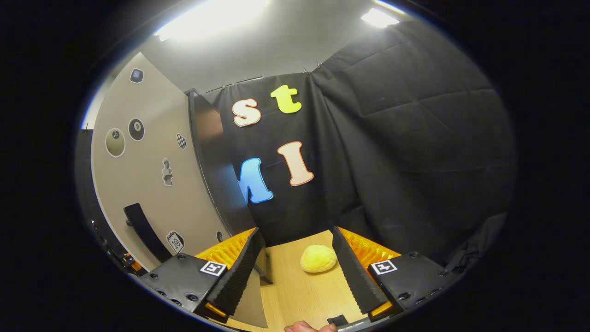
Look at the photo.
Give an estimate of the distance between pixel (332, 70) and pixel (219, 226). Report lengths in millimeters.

approximately 1150 mm

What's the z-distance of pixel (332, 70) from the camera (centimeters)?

approximately 76.9 cm

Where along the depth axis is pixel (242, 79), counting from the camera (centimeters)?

approximately 89.4 cm

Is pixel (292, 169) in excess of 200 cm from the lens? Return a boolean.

false

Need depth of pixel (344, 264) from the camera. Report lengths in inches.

approximately 3.7 in

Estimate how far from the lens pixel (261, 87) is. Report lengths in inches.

approximately 35.4 in

